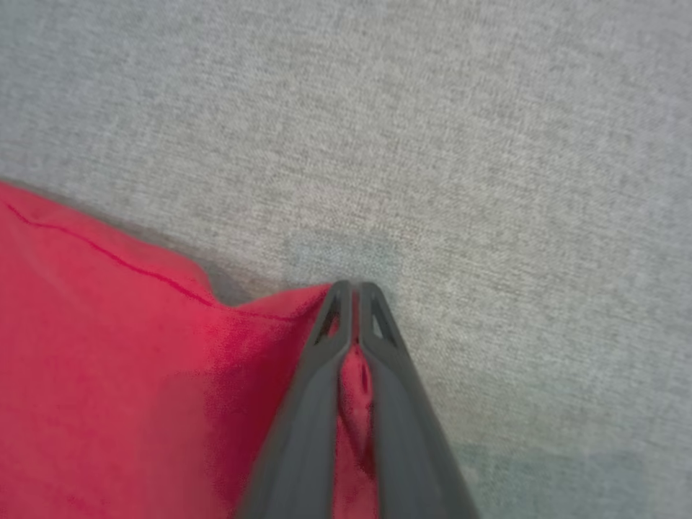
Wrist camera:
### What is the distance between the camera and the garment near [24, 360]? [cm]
The camera is 9.8 cm from the garment near [24, 360].

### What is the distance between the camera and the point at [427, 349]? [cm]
The camera is 10.3 cm from the point at [427, 349].

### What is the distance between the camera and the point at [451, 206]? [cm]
The camera is 10.4 cm from the point at [451, 206].

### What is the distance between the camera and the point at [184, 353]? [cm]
The camera is 9.8 cm from the point at [184, 353].

